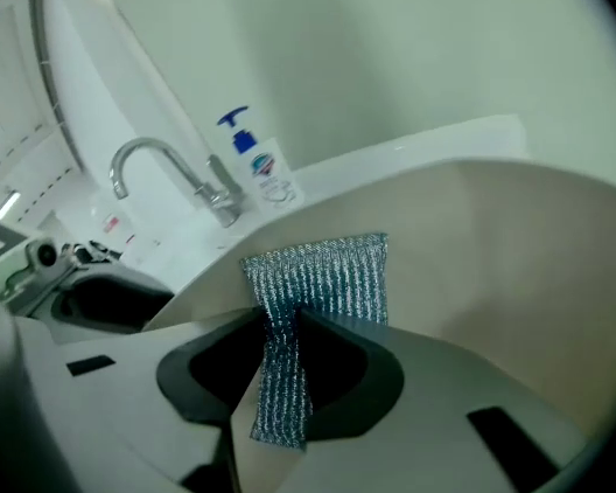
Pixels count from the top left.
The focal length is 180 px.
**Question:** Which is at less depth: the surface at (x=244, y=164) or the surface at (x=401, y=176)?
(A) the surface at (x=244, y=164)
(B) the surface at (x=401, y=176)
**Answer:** B

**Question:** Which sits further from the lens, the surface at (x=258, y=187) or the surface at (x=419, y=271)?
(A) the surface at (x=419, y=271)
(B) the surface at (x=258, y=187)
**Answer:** B

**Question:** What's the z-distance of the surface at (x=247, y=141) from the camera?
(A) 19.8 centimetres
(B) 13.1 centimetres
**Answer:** A

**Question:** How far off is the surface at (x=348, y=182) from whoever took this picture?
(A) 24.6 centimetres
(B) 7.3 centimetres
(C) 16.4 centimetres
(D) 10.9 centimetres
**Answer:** A

